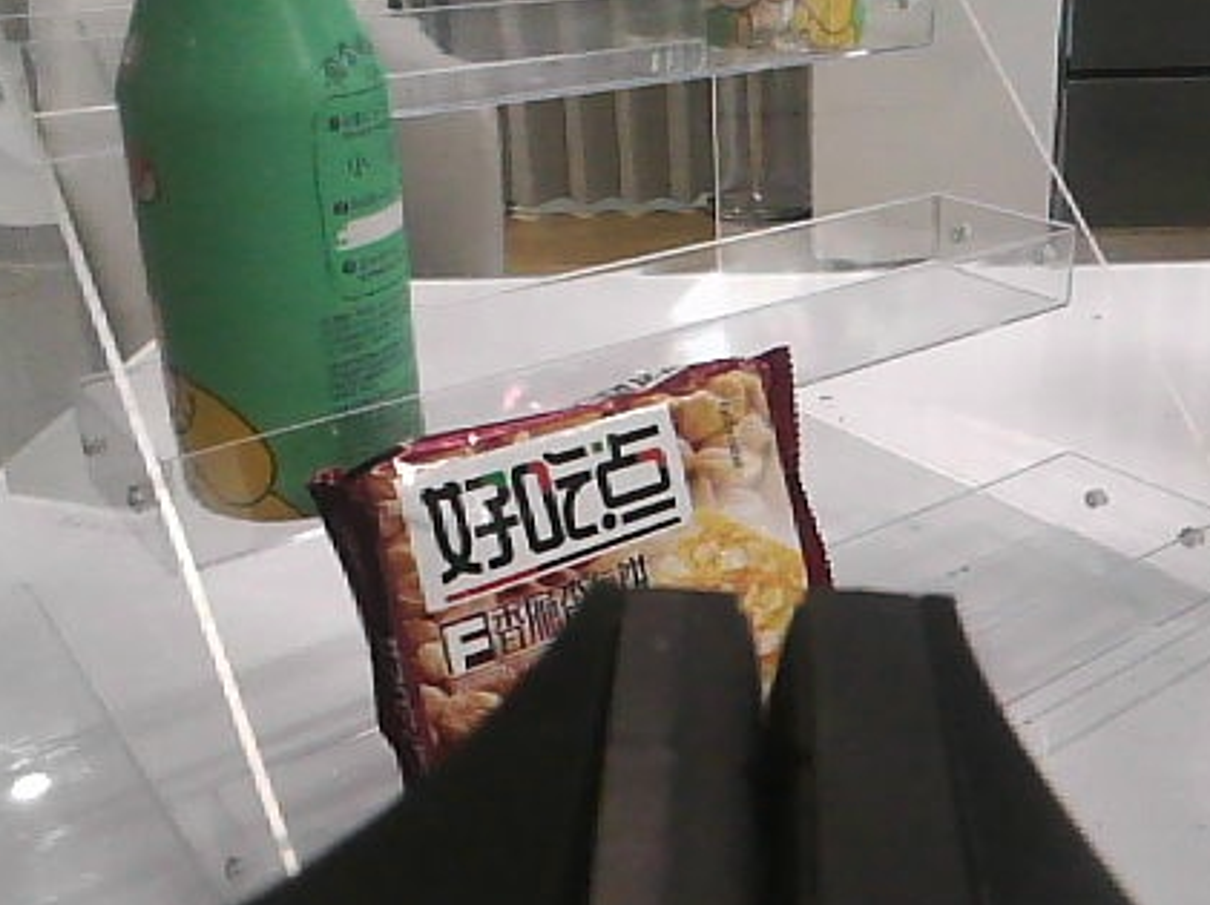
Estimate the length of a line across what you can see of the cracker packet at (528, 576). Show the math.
True size ≈ 13.3 cm
Edges: (362, 624), (807, 498)
Size in pixels = √((807 - 362)² + (624 - 498)²) = 462 px
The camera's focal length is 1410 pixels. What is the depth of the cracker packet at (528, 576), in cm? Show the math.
Distance = focal length · true size / size in pixels = 1410 · 13.3 / 462 = 40.6 cm
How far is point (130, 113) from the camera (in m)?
0.35
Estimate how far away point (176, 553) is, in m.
0.34
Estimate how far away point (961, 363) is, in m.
0.77
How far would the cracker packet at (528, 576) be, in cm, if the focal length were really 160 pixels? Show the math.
Distance = focal length · true size / size in pixels = 160 · 13.3 / 462 = 4.6 cm
